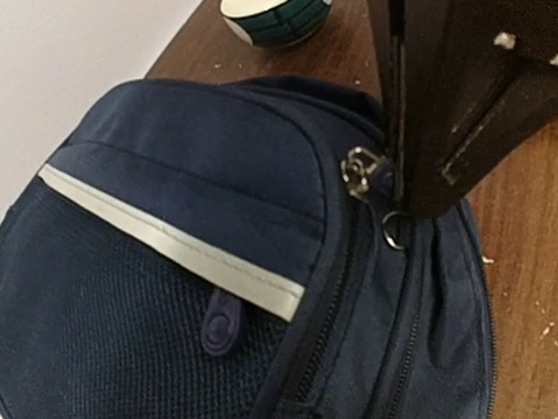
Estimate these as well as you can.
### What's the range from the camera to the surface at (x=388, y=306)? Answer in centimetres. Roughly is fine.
13 centimetres, roughly.

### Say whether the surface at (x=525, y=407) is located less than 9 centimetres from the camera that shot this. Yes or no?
no

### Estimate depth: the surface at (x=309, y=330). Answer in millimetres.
110 millimetres, roughly.

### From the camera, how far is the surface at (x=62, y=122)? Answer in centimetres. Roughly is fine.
Close to 51 centimetres.

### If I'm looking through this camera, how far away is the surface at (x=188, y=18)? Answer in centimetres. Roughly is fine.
About 61 centimetres.

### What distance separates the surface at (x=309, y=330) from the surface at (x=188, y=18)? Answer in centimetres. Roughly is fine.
Approximately 60 centimetres.

